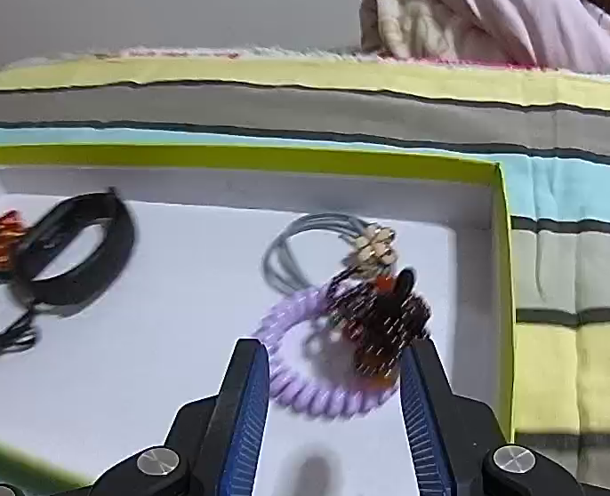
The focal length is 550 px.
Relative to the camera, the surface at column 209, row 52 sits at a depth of 38.7 cm.
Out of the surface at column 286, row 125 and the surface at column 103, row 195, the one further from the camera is the surface at column 286, row 125.
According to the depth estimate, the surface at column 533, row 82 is 30.6 cm from the camera.
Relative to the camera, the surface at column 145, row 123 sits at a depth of 32.4 cm.
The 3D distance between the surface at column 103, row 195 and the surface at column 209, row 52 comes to 18.7 cm.
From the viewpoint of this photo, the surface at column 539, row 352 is 17.7 cm away.
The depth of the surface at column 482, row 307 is 19.4 cm.
